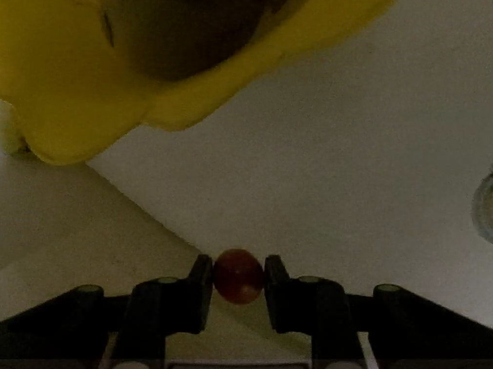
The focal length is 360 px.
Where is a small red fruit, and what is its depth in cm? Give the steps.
Pixel: (238, 274)
Edges: (218, 257), (257, 296)
Size in pixels = √((257 − 218)² + (296 − 257)²) = 55 px
Actual size ≈ 2.2 cm
Distance from the camera = focal length × actual size / size in pixels = 360 × 2.2 / 55 = 14.4 cm
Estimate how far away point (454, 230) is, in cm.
16.1
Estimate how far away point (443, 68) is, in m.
0.14
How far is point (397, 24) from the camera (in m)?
0.14
